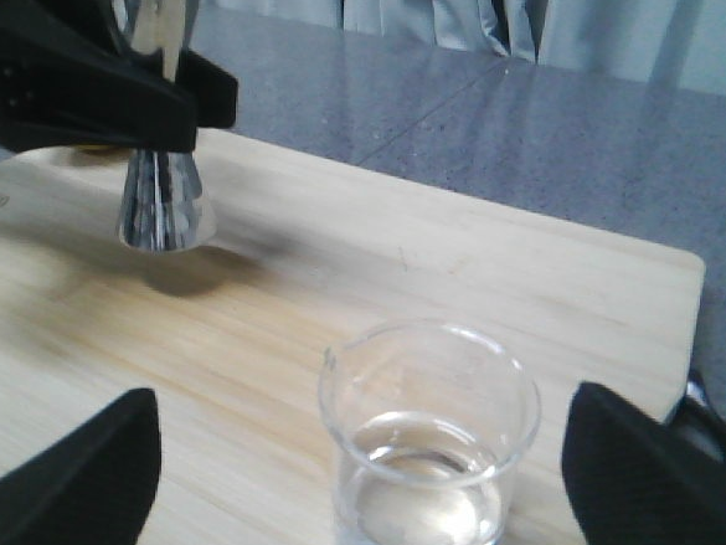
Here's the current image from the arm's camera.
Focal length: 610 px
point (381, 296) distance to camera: 25.9 cm
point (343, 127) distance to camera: 45.8 cm
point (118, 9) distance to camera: 19.9 cm
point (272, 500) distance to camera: 17.7 cm
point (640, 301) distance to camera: 26.0 cm
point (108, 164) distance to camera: 35.1 cm
